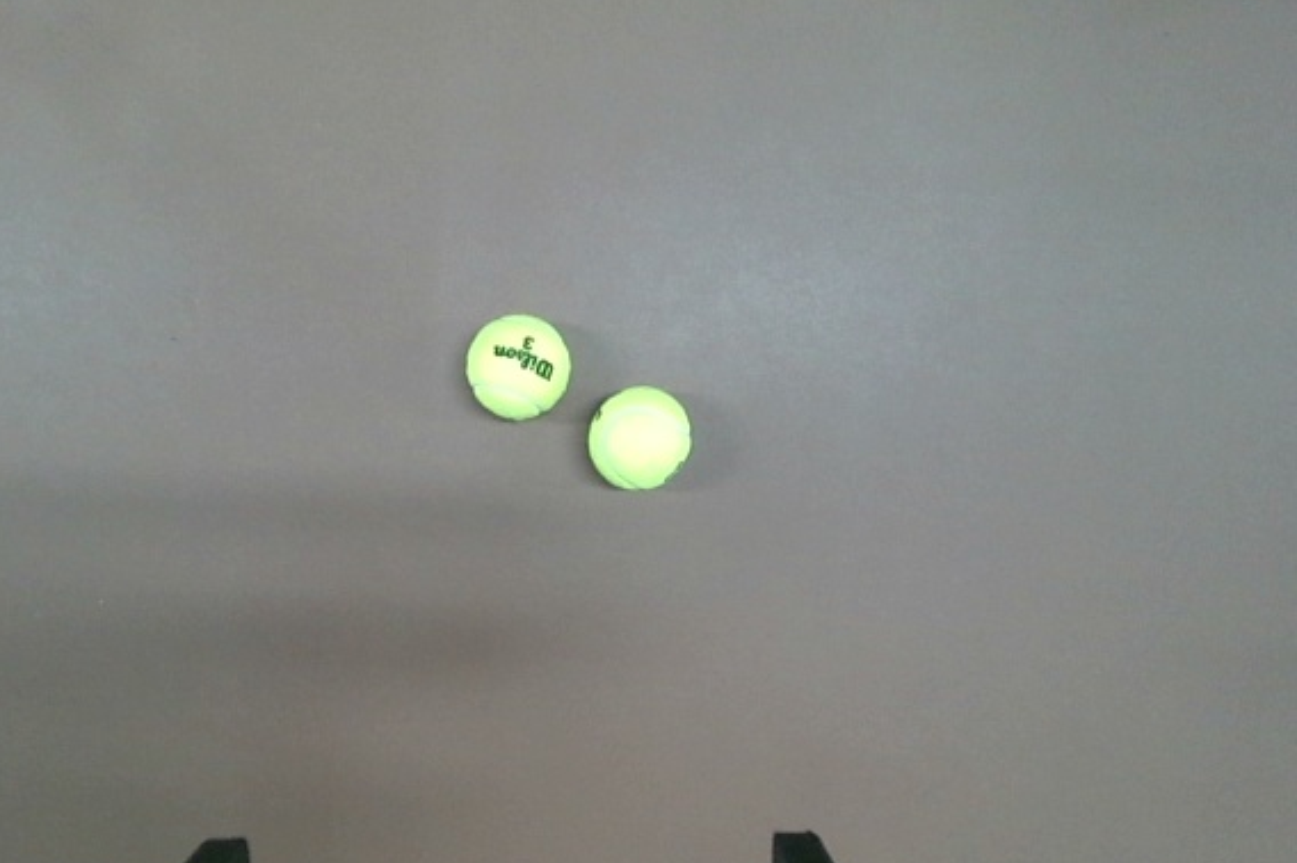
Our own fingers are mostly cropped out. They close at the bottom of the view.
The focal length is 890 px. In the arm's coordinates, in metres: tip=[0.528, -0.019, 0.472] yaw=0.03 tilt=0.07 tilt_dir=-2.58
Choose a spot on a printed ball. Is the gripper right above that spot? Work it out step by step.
Printed ball: at (517, 368)
Where the gripper would land: (591, 511)
Gap right in the picture ≈ -0.044 m
Gap up in the picture ≈ 0.099 m
Picture right, in the arm's axes = (cos(yaw), sin(yaw)) = (cos(0.03), sin(0.03)) = (1.000, 0.030)
Picture up, in the arm's axes = (-sin(yaw), cos(yaw)) = (-0.030, 1.000)
Move = gap right * picture right + gap up * picture up = -0.044 * (1.000, 0.030) + 0.099 * (-0.030, 1.000) = (-0.047, 0.098) m
Target = tip + move = (0.528, -0.019) + (-0.047, 0.098) = (0.481, 0.079) m
Distance to move = sqrt((-0.047)^2 + 0.098^2) = 0.109 m
Lined up (within 0.02 m)? 0.109 >= 0.02, so no
